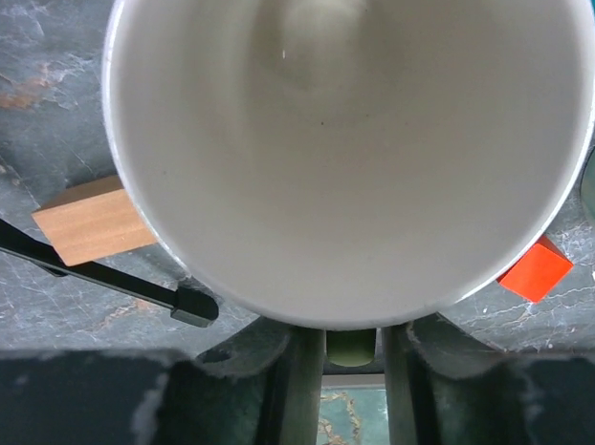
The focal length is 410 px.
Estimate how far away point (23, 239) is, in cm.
15.6
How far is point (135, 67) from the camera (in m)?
0.076
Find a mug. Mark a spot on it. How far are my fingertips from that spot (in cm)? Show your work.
Where the fingertips would meet: at (352, 273), depth ~ 14.9 cm
Mug: at (349, 129), depth ~ 13.6 cm
Ahead = object depth - fingertip depth = 13.6 - 14.9 = -1.3 cm
Right of the fingertips ~ -0.1 cm
Down from the fingertips ~ -4.9 cm
Total distance = sqrt(ahead**2 + right**2 + down**2) = sqrt((-1.3)**2 + (-0.1)**2 + (-4.9)**2) = 5.1 cm
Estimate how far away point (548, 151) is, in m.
0.084
